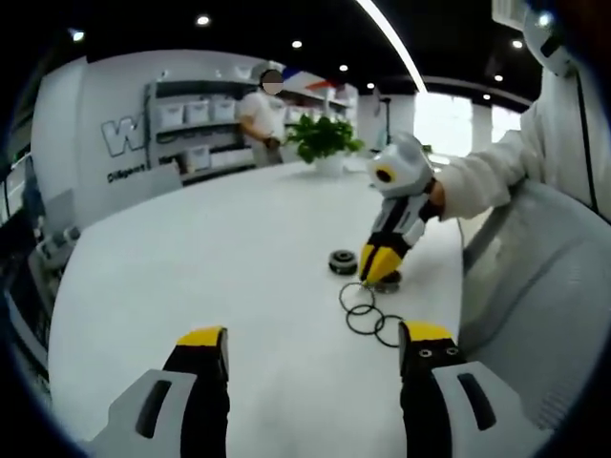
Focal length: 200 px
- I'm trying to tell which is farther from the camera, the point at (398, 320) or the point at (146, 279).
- the point at (146, 279)
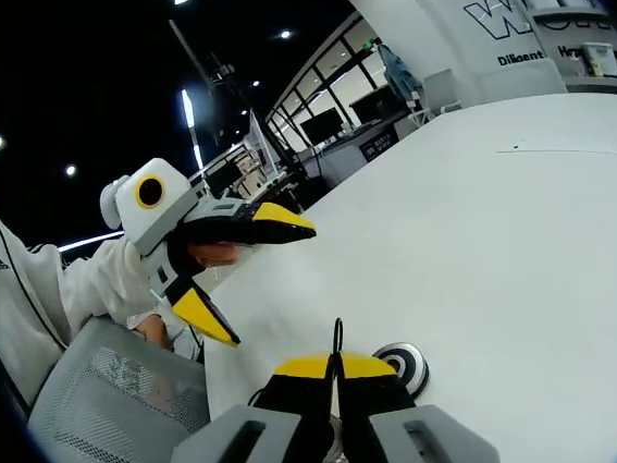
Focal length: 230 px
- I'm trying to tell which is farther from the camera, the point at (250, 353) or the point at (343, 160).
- the point at (343, 160)
